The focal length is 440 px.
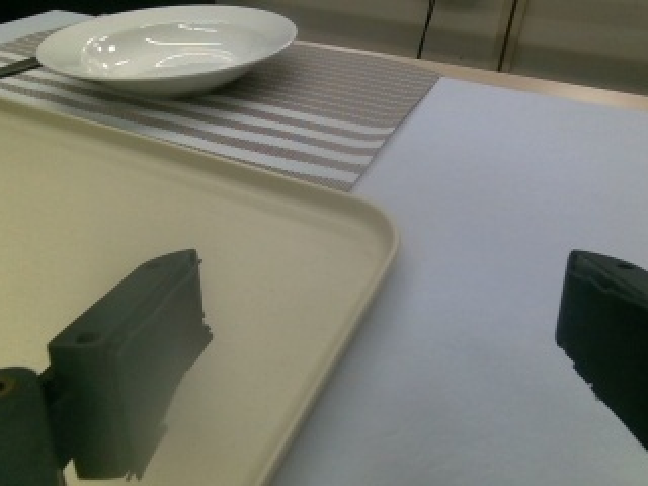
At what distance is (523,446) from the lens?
0.468ft

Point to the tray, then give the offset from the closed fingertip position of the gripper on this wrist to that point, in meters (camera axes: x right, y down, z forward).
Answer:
(63,203), offset (-0.154, -0.028, 0.130)

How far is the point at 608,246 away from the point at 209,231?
0.657ft

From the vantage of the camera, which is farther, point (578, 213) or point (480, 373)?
point (578, 213)

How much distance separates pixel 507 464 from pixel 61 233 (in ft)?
0.724

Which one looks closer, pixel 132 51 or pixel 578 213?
pixel 578 213

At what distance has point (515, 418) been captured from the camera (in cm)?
15.0

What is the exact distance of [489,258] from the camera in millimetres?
210

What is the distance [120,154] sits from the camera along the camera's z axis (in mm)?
279

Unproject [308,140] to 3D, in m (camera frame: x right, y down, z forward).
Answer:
(-0.010, -0.069, 0.296)

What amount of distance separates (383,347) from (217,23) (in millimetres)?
392

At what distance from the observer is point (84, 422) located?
6.7 centimetres

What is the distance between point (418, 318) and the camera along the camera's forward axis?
7.24 inches

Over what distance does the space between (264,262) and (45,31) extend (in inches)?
18.93

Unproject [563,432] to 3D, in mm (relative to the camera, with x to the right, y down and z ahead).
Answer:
(82, 64, 146)

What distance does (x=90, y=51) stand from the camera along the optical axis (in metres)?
0.386

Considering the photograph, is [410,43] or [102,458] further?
[410,43]

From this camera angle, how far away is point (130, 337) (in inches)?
2.70
